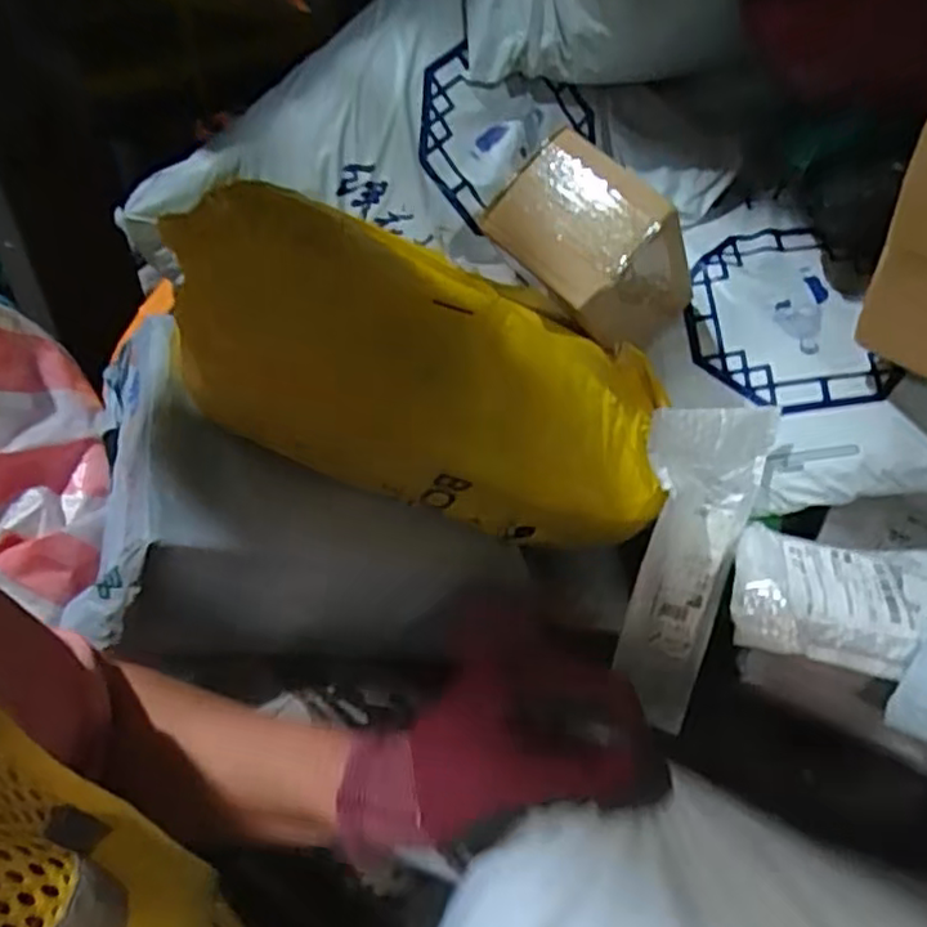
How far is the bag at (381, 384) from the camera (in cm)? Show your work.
Edges: (178, 285), (663, 493)
Real span ≈ 39.1 cm
Apparent span = √((663 − 178)² + (493 − 285)²) = 528 px
Focal length ≈ 780 px
Depth = focal length × real span / apparent span = 780 × 39.1 / 528 = 57.8 cm
